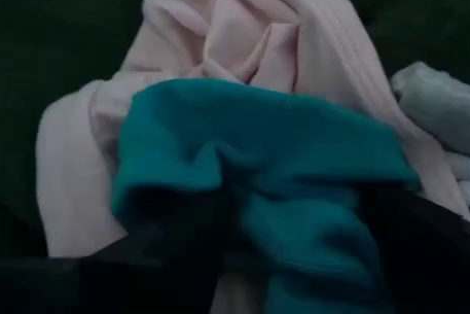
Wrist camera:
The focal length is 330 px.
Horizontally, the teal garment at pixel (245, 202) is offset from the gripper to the left.
